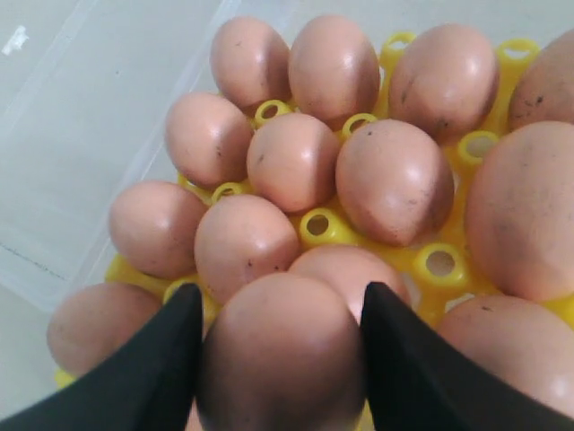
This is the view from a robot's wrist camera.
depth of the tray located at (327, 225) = 7.2 inches
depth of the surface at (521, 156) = 5.3 inches
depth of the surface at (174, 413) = 3.6 inches
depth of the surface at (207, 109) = 8.2 inches
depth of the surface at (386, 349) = 3.8 inches
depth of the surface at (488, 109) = 6.8 inches
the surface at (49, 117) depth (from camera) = 14.5 inches
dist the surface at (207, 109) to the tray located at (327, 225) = 3.1 inches
